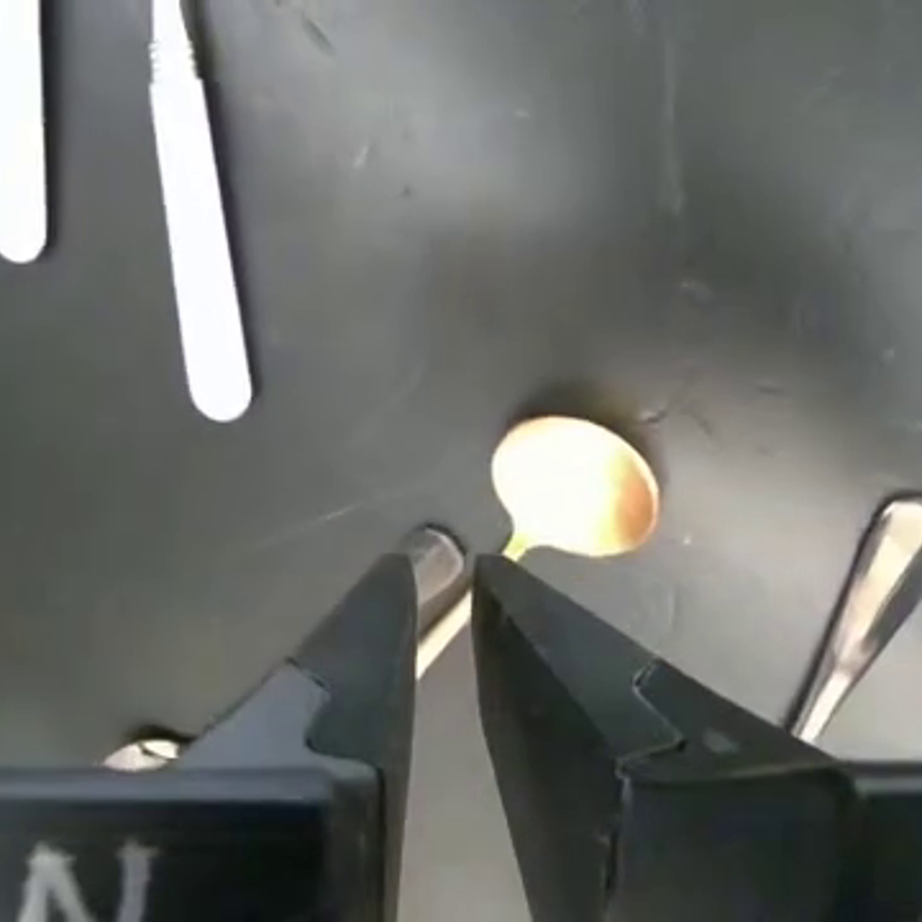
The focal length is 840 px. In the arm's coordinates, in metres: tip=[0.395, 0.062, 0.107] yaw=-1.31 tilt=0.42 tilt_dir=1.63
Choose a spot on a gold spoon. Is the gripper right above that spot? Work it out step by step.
Gold spoon: pixel (574, 482)
Going straight down, the gripper lands at: (581, 437)
Offset right in the picture ≈ -0.001 m
Offset up in the picture ≈ -0.012 m
Picture right, in the arm's axes = (cos(yaw), sin(yaw)) = (cos(-1.31), sin(-1.31)) = (0.258, -0.966)
Picture up, in the arm's axes = (-sin(yaw), cos(yaw)) = (0.966, 0.258)
Move = offset right · picture right + offset up · picture up = -0.001 · (0.258, -0.966) + (-0.012) · (0.966, 0.258) = (-0.012, -0.002) m
Goal = tip + move = (0.395, 0.062) + (-0.012, -0.002) = (0.383, 0.060) m
Length of the move = √((-0.012)² + (-0.002)²) = 0.012 m
Lined up (within 0.02 m)? 0.012 < 0.02, so yes
